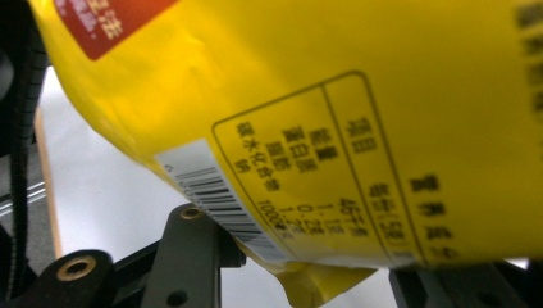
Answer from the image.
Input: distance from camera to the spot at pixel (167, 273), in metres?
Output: 0.061 metres
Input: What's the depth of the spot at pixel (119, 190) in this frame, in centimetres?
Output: 19.4 centimetres
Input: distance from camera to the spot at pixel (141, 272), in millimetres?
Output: 74 millimetres
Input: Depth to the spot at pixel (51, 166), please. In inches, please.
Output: 8.5 inches
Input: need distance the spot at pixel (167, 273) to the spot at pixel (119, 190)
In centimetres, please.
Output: 15.7 centimetres
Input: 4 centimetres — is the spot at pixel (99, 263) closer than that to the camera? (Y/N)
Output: N
